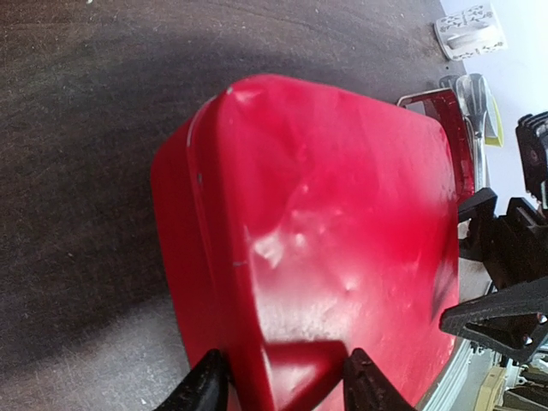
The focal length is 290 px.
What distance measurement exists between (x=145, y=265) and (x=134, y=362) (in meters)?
0.05

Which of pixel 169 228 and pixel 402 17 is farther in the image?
pixel 402 17

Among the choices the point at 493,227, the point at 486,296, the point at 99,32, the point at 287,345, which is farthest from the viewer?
the point at 493,227

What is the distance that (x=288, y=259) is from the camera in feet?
0.26

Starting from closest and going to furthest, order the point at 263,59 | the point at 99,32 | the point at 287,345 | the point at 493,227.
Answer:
the point at 287,345
the point at 99,32
the point at 263,59
the point at 493,227

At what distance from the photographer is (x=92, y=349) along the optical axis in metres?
0.10

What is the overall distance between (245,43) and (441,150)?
142 mm

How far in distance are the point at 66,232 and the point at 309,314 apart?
10.1cm

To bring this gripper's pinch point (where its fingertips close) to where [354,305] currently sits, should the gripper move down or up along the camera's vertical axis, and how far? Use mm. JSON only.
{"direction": "up", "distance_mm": 21}

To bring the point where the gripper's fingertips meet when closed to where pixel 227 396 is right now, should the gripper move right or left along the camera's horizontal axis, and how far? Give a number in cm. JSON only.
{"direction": "left", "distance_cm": 1.9}

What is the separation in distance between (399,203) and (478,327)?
0.10 metres

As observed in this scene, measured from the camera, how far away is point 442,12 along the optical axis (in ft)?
1.54

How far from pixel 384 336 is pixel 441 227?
3.30 inches

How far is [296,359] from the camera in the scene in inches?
3.07

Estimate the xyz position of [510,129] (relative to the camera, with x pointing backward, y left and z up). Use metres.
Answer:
(-0.523, -0.552, 0.204)

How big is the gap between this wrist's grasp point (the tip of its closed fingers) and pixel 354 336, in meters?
0.03

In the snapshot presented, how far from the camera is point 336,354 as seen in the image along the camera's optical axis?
8.9 cm

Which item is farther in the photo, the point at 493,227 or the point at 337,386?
the point at 493,227

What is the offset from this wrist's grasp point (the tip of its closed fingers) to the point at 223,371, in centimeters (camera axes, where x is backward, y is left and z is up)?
(1.3, 1.9, 0.4)

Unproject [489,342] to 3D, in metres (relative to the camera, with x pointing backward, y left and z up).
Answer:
(-0.135, -0.129, -0.080)

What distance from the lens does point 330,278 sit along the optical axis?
0.290 feet

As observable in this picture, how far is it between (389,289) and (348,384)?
0.145 feet

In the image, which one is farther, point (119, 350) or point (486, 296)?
point (486, 296)

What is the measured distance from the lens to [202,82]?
0.14 metres

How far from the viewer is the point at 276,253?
0.248 feet

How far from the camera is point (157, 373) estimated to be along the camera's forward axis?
0.12 metres

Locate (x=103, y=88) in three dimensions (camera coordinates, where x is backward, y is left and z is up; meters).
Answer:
(-0.105, 0.081, 0.057)
